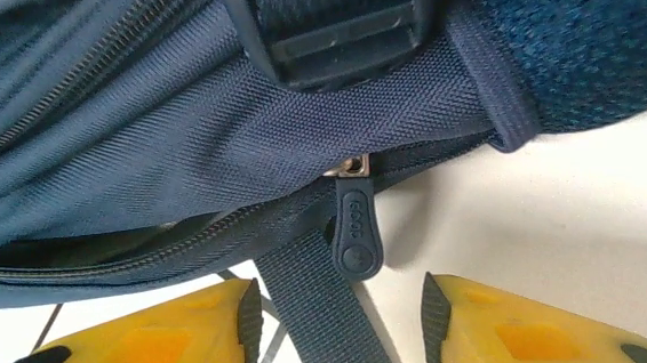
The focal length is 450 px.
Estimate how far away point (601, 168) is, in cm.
11.6
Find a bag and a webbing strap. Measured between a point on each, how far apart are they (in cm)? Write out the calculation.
Bag: at (158, 121), depth ≈ 9.5 cm
Webbing strap: at (341, 352), depth ≈ 12.8 cm
Difference in the image plane ≈ 7.6 cm
Depth difference = 12.8 - 9.5 = 3.3 cm
Total distance = √(difference in the image plane² + depth difference²) = √(7.6² + 3.3²) = 8.3 cm
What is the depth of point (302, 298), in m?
0.136
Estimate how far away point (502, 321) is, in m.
0.070
